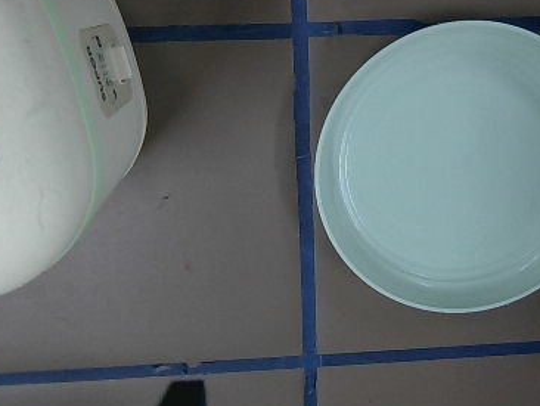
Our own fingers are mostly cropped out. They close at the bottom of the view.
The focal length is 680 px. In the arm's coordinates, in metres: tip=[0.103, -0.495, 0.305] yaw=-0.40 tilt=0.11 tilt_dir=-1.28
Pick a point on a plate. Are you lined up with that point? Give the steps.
Plate: pixel (464, 166)
Spot straight below the gripper: (346, 151)
Offset right in the image ≈ 0.081 m
Offset up in the image ≈ -0.015 m
Image right, in the arm's axes = (cos(yaw), sin(yaw)) = (cos(-0.40), sin(-0.40)) = (0.921, -0.389)
Image up, in the arm's axes = (-sin(yaw), cos(yaw)) = (0.389, 0.921)
Move = offset right × image right + offset up × image up = 0.081 × (0.921, -0.389) + (-0.015) × (0.389, 0.921) = (0.069, -0.045) m
Target = tip + move = (0.103, -0.495) + (0.069, -0.045) = (0.172, -0.540) m
Distance to move = √(0.069² + (-0.045)²) = 0.082 m
Lined up (within 0.02 m)? 0.082 ≥ 0.02, so no
